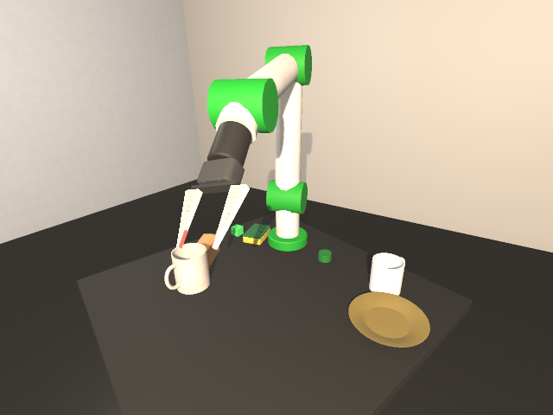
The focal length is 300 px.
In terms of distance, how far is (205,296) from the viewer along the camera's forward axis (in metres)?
0.788

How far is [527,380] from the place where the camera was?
146.1 centimetres

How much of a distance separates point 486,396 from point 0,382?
2.358 m

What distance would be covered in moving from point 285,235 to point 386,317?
1.336 ft

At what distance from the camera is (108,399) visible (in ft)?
4.640

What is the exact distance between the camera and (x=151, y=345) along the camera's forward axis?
2.105 feet

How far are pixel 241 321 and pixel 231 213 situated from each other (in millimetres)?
349

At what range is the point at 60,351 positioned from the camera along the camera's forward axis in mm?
1674

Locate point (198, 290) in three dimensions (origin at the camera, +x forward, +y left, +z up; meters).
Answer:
(0.799, 0.208, -0.222)

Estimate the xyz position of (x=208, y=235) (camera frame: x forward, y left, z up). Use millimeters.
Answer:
(976, 220, -91)

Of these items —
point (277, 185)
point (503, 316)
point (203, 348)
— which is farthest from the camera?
point (503, 316)

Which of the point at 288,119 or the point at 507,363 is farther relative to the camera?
the point at 507,363

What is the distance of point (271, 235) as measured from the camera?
3.348 ft

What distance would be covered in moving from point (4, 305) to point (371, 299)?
2.485 meters

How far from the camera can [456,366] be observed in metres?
1.543

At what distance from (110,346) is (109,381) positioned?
113.4cm

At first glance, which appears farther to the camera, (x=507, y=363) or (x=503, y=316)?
(x=503, y=316)

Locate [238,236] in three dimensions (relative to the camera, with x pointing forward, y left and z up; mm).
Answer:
(1090, 139, -105)

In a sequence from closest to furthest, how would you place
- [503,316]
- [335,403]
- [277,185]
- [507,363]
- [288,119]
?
[335,403]
[288,119]
[277,185]
[507,363]
[503,316]

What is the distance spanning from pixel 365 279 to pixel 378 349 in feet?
0.795

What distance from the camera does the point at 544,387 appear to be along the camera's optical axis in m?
1.427

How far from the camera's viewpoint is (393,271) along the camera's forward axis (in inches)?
29.01

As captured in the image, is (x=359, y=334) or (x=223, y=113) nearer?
(x=223, y=113)
